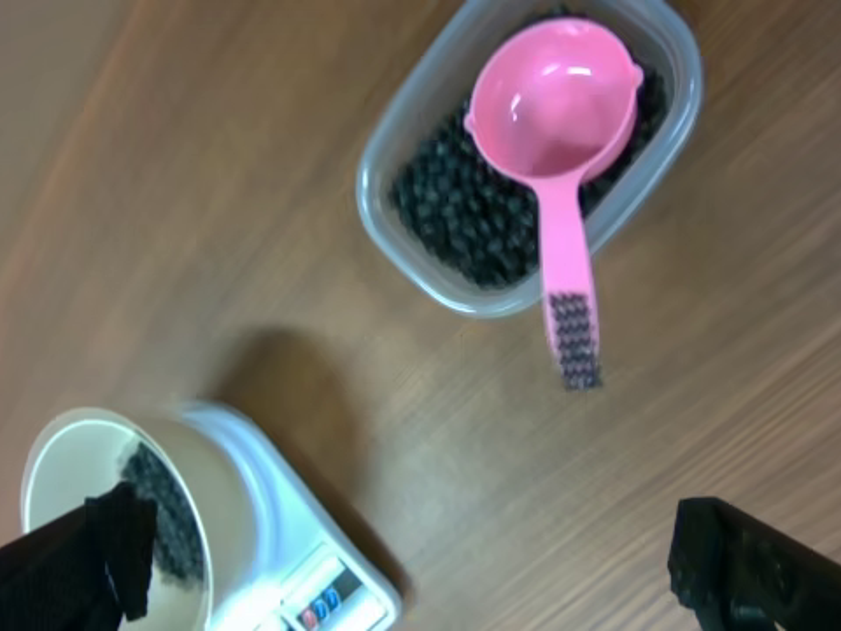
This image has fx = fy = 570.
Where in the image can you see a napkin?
This photo doesn't show any napkin.
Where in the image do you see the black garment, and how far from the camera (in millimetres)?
I can't spot any black garment.
